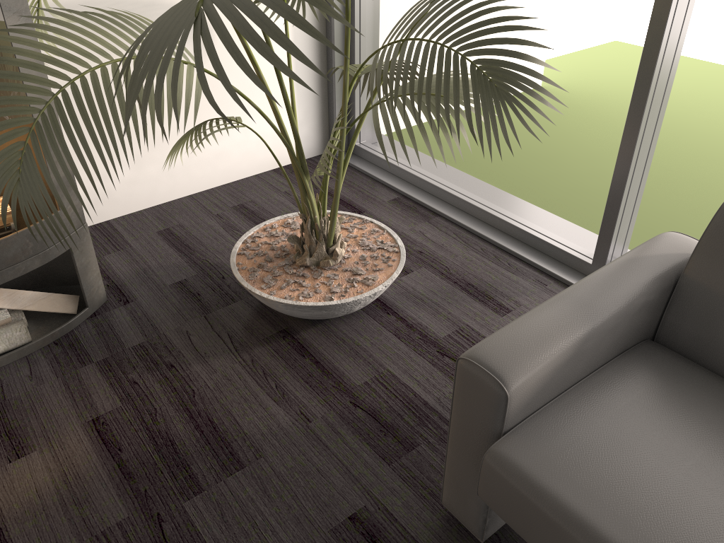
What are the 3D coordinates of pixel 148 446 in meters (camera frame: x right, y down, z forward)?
(-0.59, 0.55, 1.74)

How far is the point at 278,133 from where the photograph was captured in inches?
75.6

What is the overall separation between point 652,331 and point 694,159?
7.21 ft

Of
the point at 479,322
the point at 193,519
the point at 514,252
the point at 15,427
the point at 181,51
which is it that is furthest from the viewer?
the point at 514,252

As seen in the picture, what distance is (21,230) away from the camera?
189 centimetres

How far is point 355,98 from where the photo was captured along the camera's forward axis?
3.21 m

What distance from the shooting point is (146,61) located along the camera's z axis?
1.20 meters

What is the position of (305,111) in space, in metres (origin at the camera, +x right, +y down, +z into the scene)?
(-0.29, -0.70, 3.23)

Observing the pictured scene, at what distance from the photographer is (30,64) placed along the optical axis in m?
1.45

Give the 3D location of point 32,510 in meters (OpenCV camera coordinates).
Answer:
(-0.82, 0.66, 1.57)

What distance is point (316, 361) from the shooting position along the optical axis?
2.03m

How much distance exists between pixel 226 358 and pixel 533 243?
4.32 feet

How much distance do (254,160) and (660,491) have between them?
246cm

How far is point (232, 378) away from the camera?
1966 mm

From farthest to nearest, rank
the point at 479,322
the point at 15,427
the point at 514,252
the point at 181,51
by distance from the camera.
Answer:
the point at 514,252 > the point at 479,322 > the point at 15,427 > the point at 181,51

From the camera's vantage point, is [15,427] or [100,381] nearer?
[15,427]

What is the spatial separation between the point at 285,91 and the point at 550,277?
1272 millimetres

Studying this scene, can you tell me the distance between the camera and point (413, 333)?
215cm

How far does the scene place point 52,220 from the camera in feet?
4.82

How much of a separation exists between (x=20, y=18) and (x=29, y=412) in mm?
1127

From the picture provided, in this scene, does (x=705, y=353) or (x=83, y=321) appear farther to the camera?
(x=83, y=321)

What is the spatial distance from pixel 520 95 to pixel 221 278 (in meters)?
1.43
